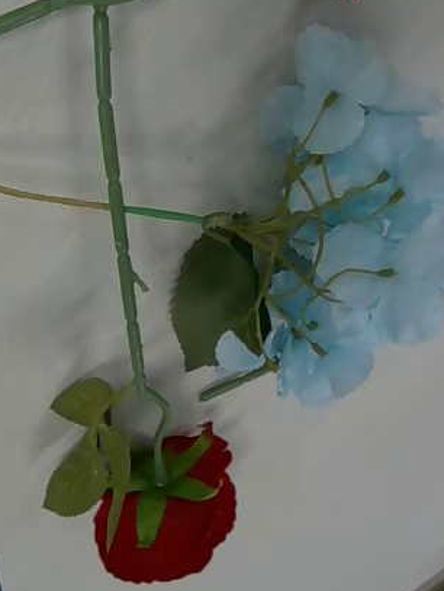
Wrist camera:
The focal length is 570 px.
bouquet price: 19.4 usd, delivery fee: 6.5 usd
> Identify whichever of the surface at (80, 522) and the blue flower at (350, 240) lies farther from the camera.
The surface at (80, 522)
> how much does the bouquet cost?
19.4 usd
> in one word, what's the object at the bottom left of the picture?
rose
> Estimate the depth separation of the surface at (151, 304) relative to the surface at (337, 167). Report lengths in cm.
~6.9cm
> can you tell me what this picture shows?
two fake-looking flowers, a red rose and a light blue bloom with green stems and leaves, lying on a pale surface.
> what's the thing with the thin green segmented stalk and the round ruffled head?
it's a red rose, and it looks artificial.
